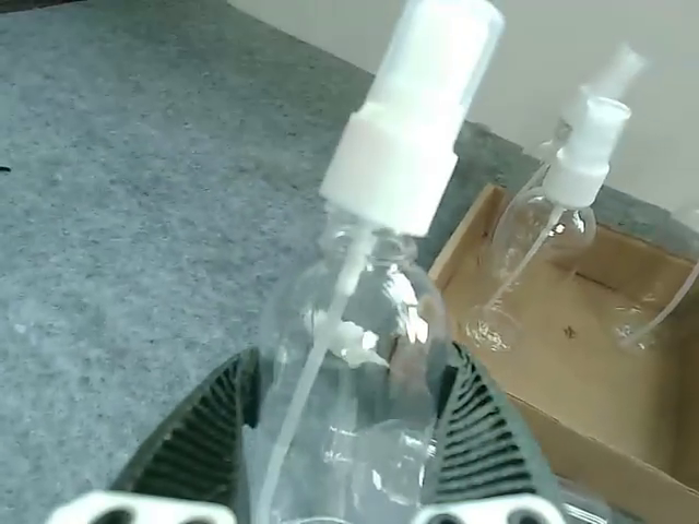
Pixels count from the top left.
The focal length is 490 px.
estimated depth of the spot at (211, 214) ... 32.9 cm
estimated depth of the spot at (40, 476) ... 19.9 cm
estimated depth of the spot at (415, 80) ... 9.4 cm
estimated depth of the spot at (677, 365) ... 28.7 cm
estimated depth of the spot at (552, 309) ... 30.7 cm
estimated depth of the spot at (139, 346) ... 24.8 cm
